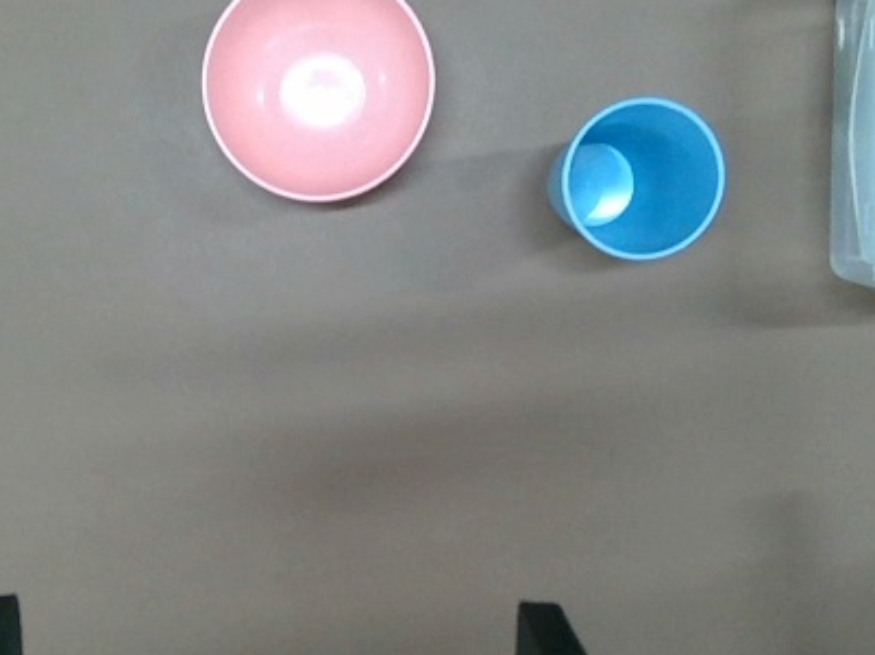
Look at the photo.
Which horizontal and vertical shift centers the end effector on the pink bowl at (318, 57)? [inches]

right by 0.2 inches / up by 6.9 inches

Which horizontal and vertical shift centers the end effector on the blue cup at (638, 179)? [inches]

right by 8.2 inches / up by 3.9 inches

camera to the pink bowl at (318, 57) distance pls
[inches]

20.8 inches

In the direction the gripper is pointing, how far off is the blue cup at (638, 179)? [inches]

14.8 inches

